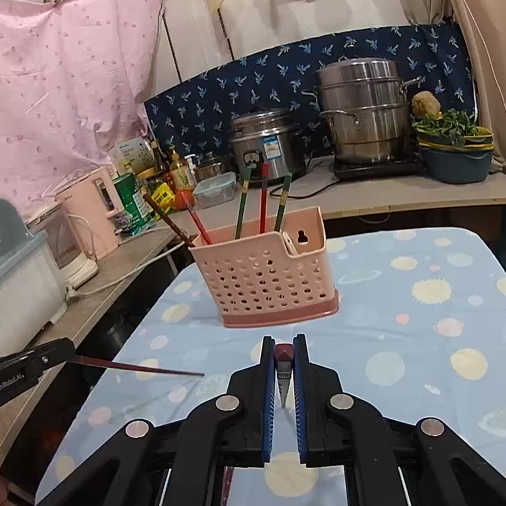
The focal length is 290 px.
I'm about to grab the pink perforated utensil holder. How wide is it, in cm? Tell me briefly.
The width of the pink perforated utensil holder is 17.9cm.
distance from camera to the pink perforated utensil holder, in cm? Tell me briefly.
Along the camera's viewing axis, the pink perforated utensil holder is 40.5cm out.
